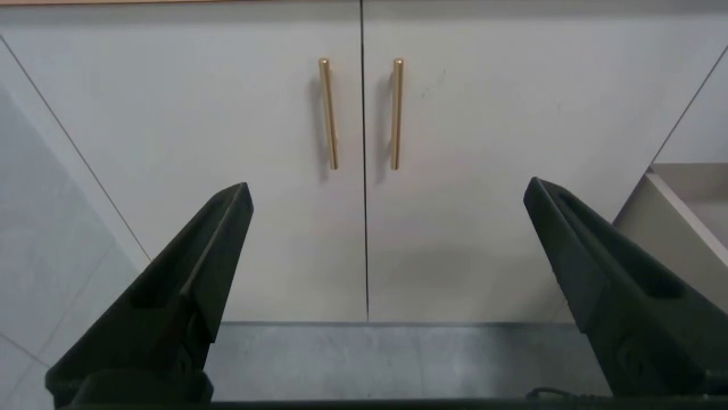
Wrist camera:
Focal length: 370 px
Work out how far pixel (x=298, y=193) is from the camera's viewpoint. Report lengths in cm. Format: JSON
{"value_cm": 51.9}

